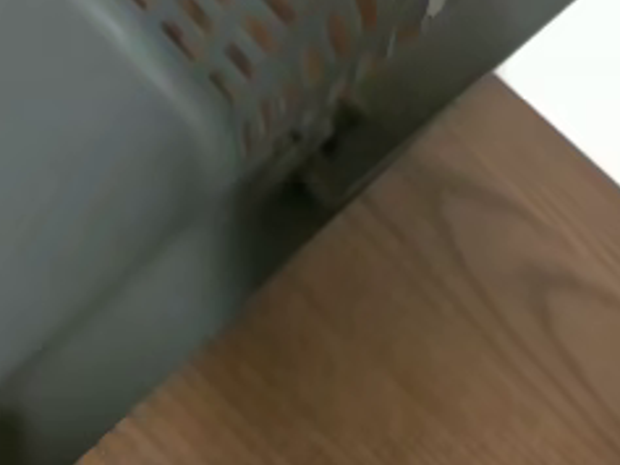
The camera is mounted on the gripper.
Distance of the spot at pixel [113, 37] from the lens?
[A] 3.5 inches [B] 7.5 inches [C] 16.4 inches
C
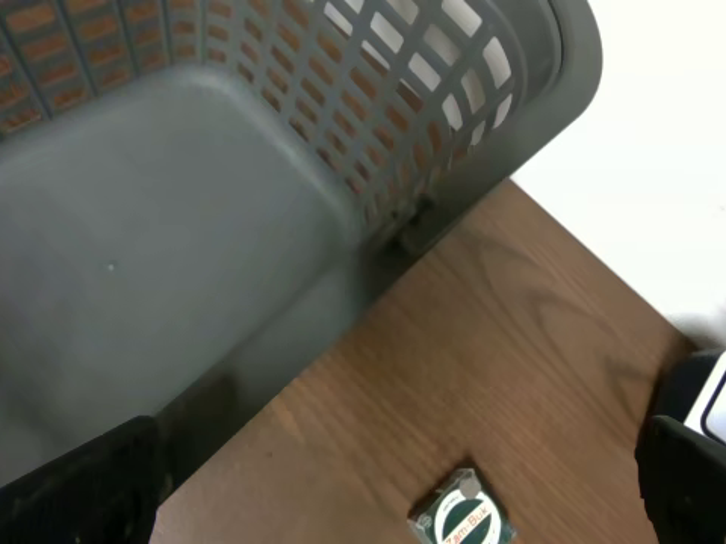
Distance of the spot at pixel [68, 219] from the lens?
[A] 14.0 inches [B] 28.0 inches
A
